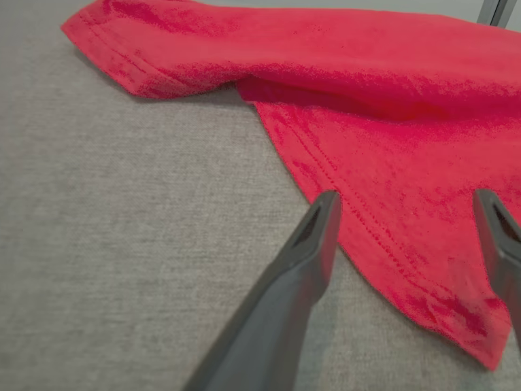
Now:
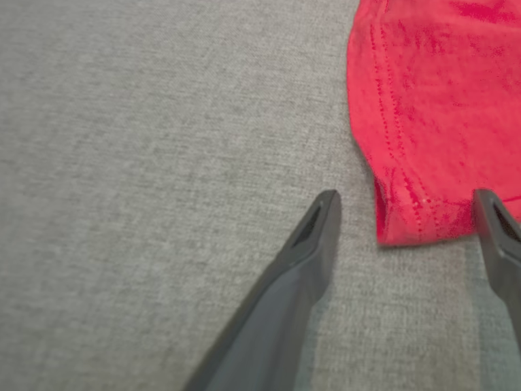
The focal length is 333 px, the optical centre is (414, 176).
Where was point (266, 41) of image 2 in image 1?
[62, 231]
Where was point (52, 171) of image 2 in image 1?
out of view
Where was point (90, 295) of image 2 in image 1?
out of view
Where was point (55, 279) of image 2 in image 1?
out of view
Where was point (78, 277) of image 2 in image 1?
out of view
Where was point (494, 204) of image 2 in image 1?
on the gripper
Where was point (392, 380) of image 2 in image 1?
out of view
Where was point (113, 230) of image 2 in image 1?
out of view
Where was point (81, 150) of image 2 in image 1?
out of view
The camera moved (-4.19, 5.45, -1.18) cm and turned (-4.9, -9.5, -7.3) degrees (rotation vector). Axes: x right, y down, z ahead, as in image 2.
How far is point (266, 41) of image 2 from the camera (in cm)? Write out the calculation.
In image 1: (62, 231)
Lens distortion: too large to triangulate
Depth ≈ 14.7 cm
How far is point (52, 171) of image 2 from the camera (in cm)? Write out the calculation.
In image 1: out of view, so can't triangulate
Depth ≈ 9.9 cm
